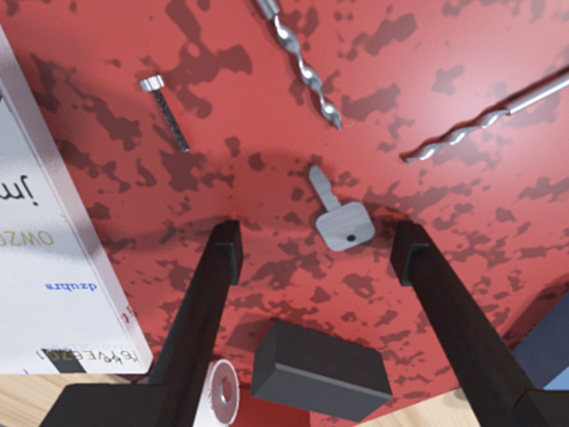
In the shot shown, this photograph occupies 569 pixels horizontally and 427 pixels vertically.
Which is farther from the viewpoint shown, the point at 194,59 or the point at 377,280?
the point at 377,280

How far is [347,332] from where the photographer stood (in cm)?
16.0

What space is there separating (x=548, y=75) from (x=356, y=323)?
132 millimetres

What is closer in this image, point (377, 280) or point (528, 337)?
point (377, 280)

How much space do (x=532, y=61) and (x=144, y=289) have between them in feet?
0.592

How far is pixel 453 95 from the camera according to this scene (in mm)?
92

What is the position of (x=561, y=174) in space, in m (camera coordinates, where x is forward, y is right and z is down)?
(0.107, 0.106, -0.015)

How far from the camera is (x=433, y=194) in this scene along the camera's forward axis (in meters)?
0.112

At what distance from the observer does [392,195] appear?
11.3 cm

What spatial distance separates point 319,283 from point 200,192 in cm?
7.1

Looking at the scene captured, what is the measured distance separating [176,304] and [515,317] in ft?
0.591

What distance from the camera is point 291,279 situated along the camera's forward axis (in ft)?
0.456

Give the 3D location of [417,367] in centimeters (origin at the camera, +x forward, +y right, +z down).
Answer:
(17.8, 8.3, 9.6)

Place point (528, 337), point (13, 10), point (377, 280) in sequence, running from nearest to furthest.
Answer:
point (13, 10)
point (377, 280)
point (528, 337)

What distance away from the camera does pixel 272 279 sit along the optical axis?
0.139 meters

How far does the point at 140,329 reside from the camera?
161 millimetres

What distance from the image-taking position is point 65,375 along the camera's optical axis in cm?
18.9
